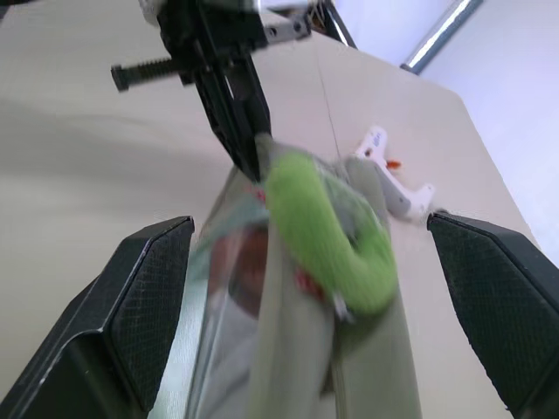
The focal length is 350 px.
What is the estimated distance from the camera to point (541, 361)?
0.061m

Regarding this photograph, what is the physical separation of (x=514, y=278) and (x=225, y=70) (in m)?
0.172

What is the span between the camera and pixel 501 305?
7.0 centimetres

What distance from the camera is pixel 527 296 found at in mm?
63

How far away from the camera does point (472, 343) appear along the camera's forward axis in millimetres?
80

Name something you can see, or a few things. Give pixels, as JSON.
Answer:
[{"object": "keychain", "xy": [323, 236]}]

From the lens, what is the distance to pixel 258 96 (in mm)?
208

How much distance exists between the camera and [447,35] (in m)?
1.034

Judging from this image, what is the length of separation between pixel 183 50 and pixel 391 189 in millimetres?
315

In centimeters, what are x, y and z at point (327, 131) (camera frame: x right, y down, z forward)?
(7.2, -10.9, 48.5)

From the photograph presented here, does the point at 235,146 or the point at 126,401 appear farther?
the point at 235,146

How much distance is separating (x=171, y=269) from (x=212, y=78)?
0.137 metres

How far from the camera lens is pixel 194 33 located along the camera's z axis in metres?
0.179

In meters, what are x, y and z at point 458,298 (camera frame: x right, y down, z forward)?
(0.046, 0.022, 0.087)

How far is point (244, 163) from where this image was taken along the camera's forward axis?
0.205 metres

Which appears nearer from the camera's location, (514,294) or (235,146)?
(514,294)

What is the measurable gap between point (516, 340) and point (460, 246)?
0.025 m

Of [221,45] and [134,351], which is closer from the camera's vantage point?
[134,351]
